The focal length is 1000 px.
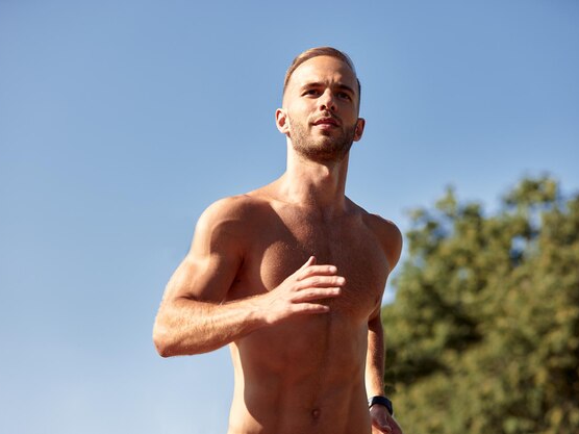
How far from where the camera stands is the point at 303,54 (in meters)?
5.92

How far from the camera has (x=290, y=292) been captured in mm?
4578

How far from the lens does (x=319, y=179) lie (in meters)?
5.78

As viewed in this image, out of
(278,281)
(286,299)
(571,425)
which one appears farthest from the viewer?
(571,425)

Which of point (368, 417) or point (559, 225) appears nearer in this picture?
point (368, 417)

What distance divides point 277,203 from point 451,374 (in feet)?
114

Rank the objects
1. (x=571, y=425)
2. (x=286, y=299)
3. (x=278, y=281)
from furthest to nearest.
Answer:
(x=571, y=425) → (x=278, y=281) → (x=286, y=299)

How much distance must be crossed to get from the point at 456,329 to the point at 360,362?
1399 inches

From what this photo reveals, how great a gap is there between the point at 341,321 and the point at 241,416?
2.52 ft

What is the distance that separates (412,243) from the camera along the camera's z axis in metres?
43.9

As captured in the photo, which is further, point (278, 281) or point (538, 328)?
point (538, 328)

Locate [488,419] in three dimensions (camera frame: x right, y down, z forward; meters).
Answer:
(7.10, 7.23, 35.50)

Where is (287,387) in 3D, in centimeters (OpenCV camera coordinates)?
(-1, 94, 548)

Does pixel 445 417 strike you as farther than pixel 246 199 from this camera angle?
Yes

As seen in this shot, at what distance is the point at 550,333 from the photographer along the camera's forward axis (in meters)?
36.0

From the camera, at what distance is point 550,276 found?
3655cm

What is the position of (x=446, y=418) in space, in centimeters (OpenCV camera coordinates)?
(560, 722, 3566)

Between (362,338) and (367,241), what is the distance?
58 cm

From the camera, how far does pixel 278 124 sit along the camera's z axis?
19.4 ft

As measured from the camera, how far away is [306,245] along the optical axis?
18.3 feet

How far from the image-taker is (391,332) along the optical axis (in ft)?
134

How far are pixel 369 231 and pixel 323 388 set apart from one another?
105cm

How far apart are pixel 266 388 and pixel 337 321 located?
547 millimetres
